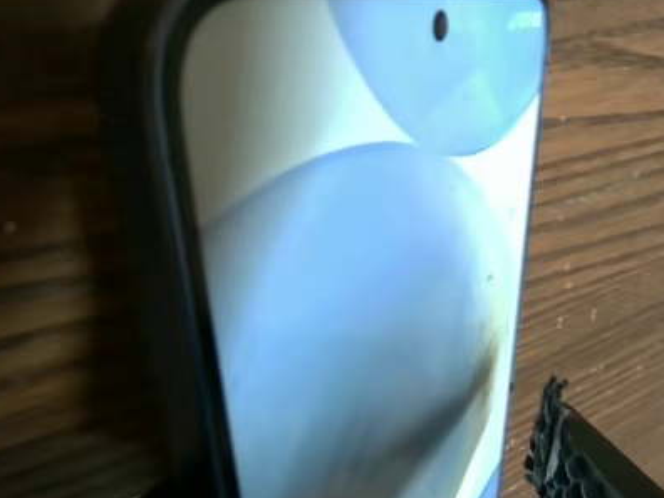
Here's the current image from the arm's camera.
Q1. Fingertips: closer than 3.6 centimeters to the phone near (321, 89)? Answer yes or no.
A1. No.

